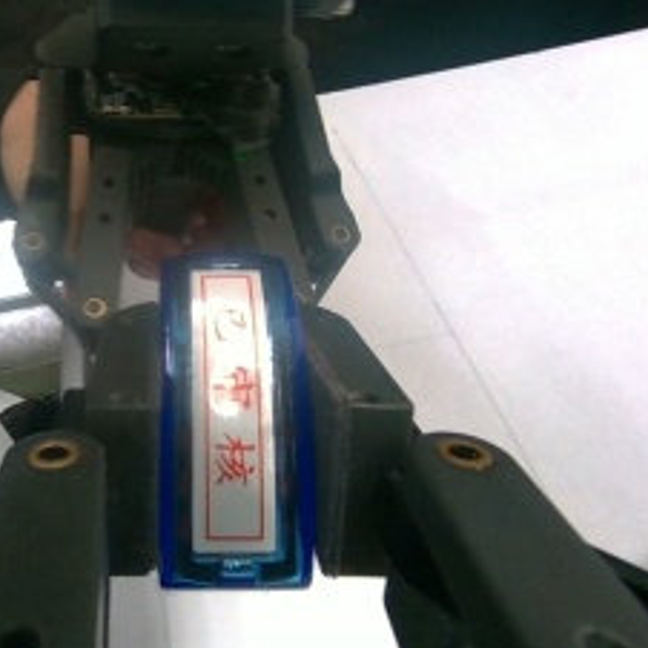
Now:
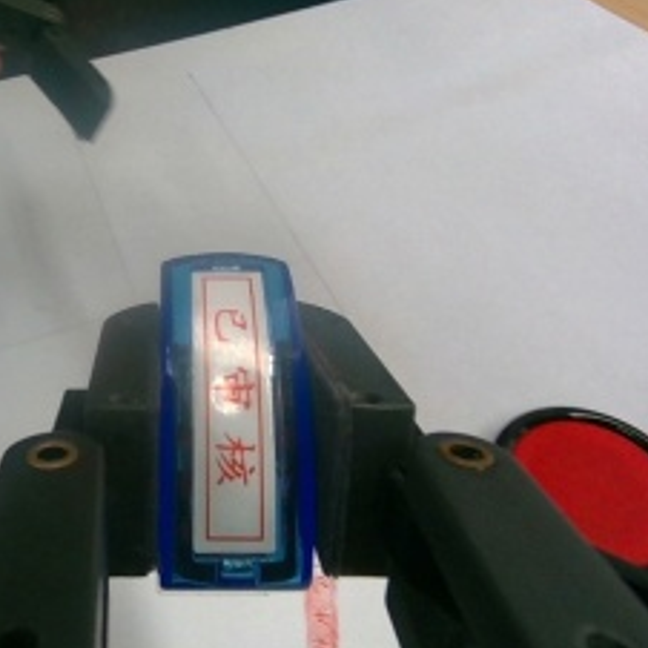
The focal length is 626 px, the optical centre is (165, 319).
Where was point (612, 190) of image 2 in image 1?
out of view
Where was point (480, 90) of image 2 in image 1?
out of view
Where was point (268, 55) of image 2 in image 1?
[419, 114]
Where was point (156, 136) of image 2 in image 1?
hidden
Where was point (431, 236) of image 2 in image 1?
[598, 323]
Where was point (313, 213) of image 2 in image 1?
[463, 286]
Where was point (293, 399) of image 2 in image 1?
on the gripper
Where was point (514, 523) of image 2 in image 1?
on the gripper
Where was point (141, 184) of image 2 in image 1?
hidden
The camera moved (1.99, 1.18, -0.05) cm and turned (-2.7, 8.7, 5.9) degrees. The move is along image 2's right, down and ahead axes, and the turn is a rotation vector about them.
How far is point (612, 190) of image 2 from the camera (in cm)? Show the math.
Match in image 1: out of view, so can't triangulate
Depth by eye ≈ 33.2 cm
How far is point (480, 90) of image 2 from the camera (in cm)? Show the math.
Match in image 1: out of view, so can't triangulate
Depth by eye ≈ 39.9 cm
